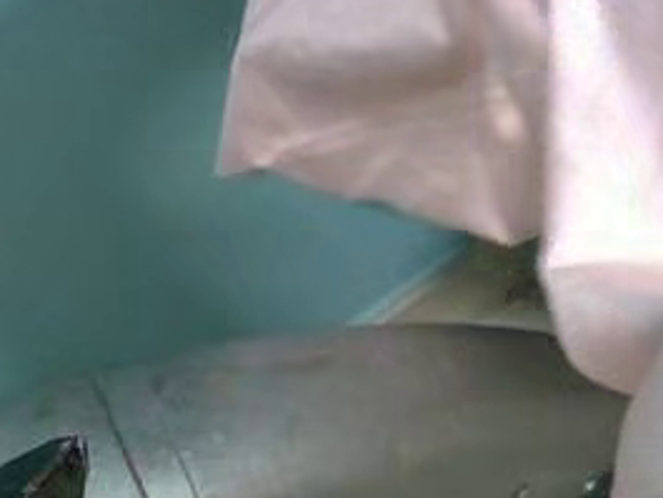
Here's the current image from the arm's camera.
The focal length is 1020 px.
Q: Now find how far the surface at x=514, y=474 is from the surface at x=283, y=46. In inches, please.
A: Straight line: 6.1 inches.
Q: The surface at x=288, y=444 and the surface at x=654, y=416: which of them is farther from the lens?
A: That would be the surface at x=288, y=444.
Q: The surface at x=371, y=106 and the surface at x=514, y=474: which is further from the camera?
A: The surface at x=514, y=474 is farther.
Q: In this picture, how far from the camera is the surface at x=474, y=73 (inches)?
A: Its depth is about 8.6 inches.
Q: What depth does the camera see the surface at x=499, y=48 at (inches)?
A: Estimated at 8.1 inches.
